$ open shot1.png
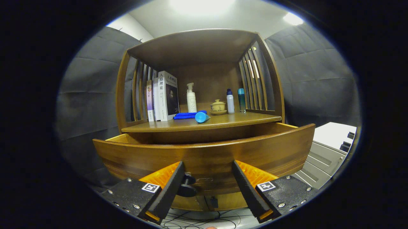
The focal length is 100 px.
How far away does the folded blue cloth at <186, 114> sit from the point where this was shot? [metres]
Around 0.461 m
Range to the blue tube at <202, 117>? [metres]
Around 0.290 m
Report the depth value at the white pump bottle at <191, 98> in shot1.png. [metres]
Around 0.500 m
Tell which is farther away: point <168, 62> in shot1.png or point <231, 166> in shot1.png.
Point <168, 62> in shot1.png
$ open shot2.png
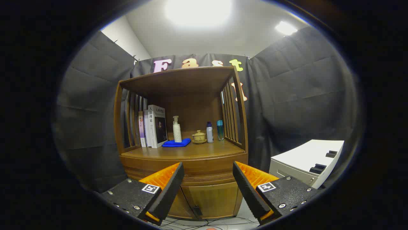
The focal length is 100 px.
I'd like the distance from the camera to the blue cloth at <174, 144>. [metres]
Around 0.611 m
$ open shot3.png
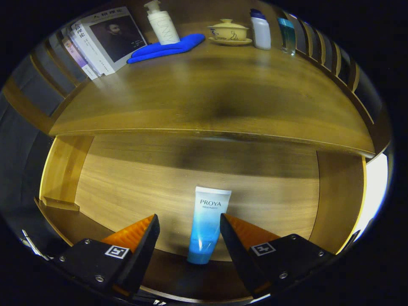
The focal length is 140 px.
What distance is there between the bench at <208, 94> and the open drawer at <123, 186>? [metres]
Around 0.209 m
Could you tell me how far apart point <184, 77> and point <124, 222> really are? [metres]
Around 0.262 m
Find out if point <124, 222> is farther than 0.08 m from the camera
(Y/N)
Y
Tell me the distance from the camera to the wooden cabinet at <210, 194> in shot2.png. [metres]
Around 0.364 m
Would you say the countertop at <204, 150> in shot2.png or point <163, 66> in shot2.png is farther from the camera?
Point <163, 66> in shot2.png
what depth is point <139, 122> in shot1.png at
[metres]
Around 0.389 m
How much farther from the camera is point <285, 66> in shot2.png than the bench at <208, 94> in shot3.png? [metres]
0.774 m
